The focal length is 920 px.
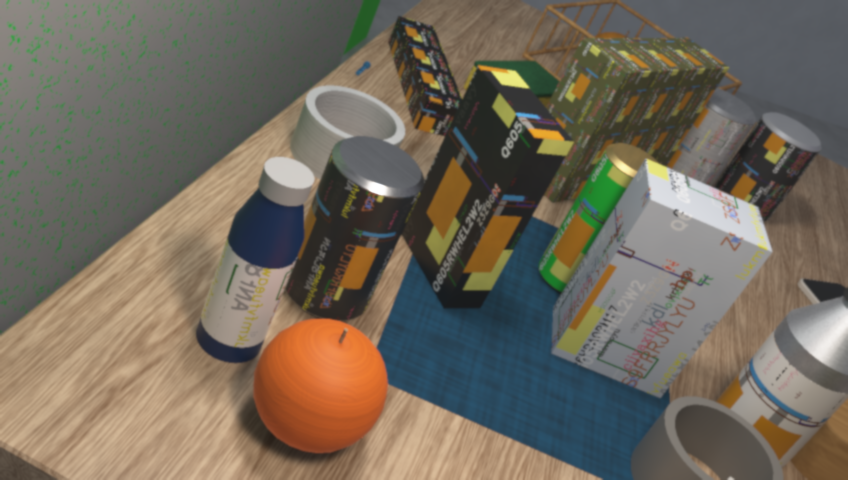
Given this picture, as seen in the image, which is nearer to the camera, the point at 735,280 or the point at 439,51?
the point at 735,280

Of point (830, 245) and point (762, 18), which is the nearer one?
point (830, 245)

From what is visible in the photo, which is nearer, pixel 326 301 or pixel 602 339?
pixel 326 301

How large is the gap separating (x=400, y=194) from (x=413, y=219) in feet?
0.540

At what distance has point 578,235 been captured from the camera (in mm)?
770

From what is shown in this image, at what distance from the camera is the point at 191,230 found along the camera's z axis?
0.682 meters

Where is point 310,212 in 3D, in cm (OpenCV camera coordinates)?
(-7.8, -1.9, 63.3)

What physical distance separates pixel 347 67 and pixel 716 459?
1.801 ft

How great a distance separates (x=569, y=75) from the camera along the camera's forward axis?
34.96 inches

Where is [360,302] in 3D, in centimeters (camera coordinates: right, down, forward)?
(-4.5, 4.4, 65.7)

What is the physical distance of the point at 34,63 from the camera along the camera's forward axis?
2.217 ft

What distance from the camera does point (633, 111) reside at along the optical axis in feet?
2.962

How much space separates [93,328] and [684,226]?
0.402 metres

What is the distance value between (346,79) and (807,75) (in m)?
3.168

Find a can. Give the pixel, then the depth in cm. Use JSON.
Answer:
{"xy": [353, 227], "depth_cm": 60.9}

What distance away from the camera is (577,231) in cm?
77.0

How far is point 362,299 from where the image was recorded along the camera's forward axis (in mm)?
656

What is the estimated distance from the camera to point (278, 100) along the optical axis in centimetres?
130.9
